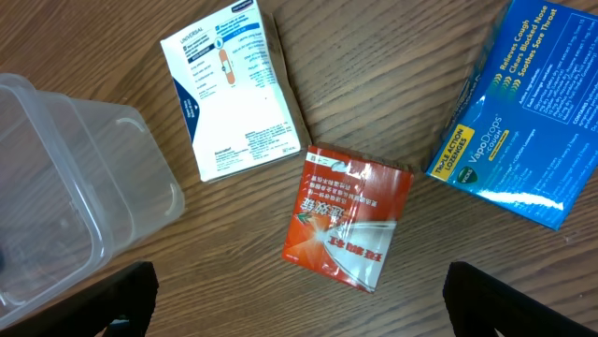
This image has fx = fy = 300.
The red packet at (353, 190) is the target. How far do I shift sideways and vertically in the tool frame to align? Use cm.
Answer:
3.7 centimetres to the right and 2.6 centimetres down.
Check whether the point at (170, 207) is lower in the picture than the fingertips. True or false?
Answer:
False.
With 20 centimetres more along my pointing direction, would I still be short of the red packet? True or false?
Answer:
False.
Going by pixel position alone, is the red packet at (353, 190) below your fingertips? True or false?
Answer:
False.
